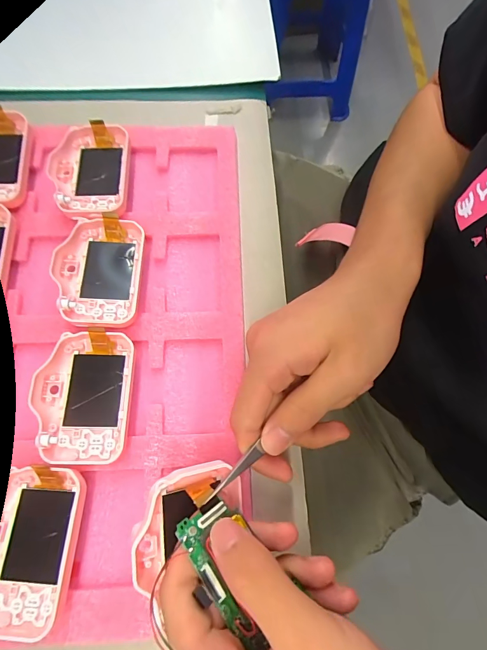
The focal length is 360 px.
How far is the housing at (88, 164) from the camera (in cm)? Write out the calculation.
Endpoints: (92, 120), (92, 217)
Actual size ≈ 7.8 cm
Size in the image = 217 - 120 = 97 px
Depth = focal length × actual size / size in the image = 360 × 7.8 / 97 = 28.9 cm
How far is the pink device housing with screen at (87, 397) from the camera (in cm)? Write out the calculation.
Endpoints: (81, 331), (81, 466)
Actual size ≈ 8.8 cm
Size in the image = 466 - 331 = 135 px
Depth = focal length × actual size / size in the image = 360 × 8.8 / 135 = 23.5 cm
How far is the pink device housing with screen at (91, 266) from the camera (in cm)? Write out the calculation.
Endpoints: (97, 218), (97, 326)
Actual size ≈ 7.9 cm
Size in the image = 326 - 218 = 108 px
Depth = focal length × actual size / size in the image = 360 × 7.9 / 108 = 26.3 cm
